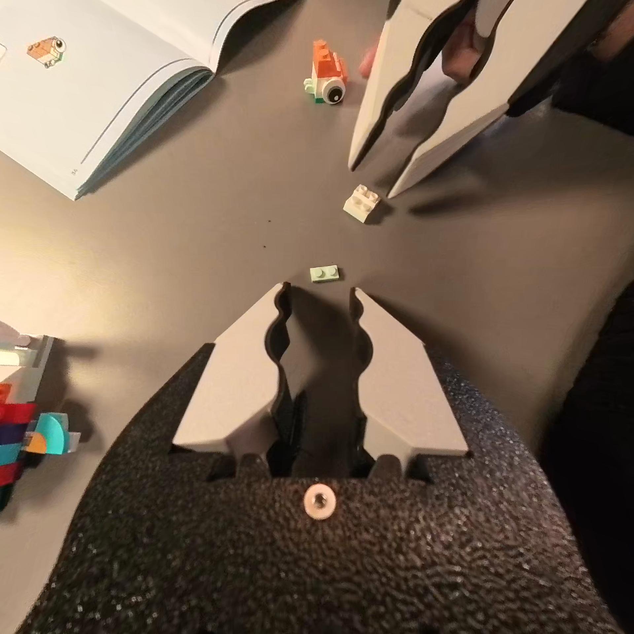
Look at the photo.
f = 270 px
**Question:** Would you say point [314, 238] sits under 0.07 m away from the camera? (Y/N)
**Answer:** N

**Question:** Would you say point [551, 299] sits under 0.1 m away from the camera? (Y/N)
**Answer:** N

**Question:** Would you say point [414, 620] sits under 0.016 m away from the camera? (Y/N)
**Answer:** N

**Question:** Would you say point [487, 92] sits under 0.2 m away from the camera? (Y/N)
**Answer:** Y

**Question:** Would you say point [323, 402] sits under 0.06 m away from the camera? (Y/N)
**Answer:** N

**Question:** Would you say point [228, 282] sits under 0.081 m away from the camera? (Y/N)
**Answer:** N

